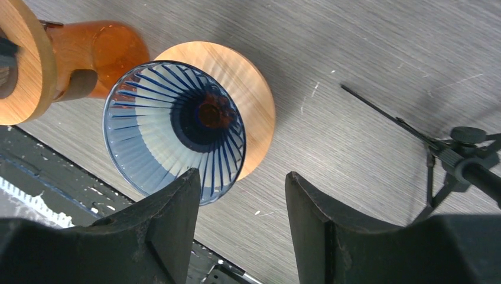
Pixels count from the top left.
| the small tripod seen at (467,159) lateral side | right |
